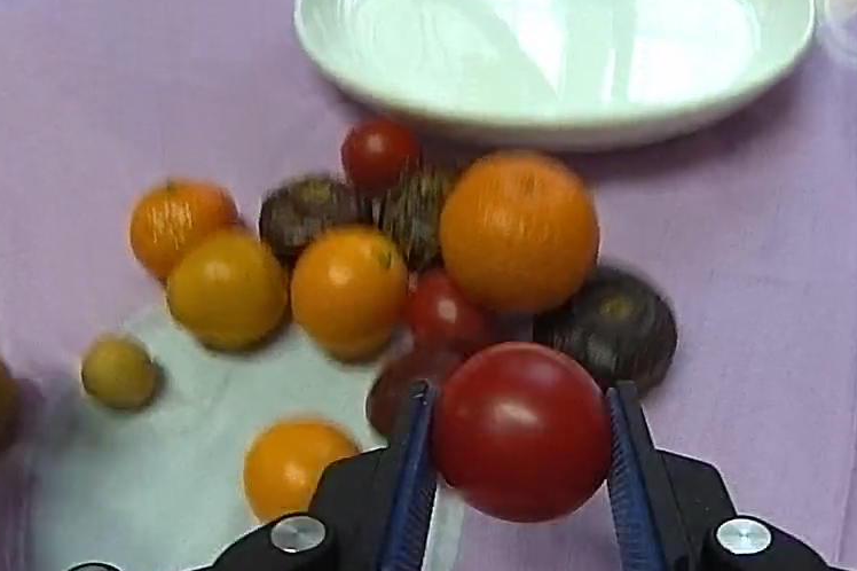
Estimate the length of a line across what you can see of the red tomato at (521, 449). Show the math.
Physical span: about 3.0 cm
Edges: (521, 342), (521, 523)
Span in the image = 523 - 342 = 181 px
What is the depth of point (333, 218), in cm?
23.7
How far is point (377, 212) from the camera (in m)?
0.245
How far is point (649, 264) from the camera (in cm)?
24.6
